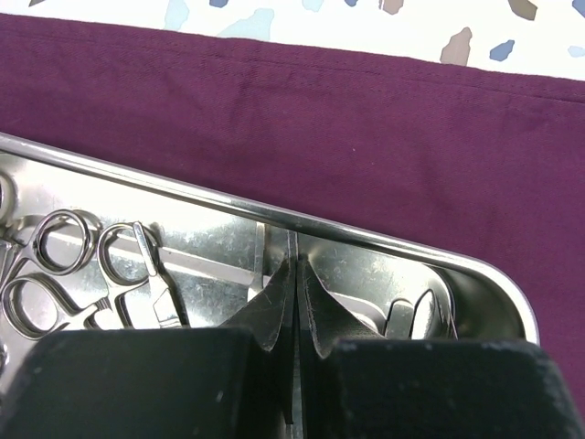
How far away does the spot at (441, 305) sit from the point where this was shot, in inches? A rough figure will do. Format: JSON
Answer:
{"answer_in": 6}
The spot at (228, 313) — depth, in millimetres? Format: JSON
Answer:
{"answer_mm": 156}
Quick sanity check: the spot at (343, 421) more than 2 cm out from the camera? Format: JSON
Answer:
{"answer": true}
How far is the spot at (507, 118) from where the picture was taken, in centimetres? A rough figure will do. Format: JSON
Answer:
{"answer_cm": 15}
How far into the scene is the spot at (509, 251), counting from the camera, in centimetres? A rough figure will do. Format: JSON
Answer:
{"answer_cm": 15}
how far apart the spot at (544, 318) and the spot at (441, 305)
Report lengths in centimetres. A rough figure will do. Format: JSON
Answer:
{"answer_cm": 4}
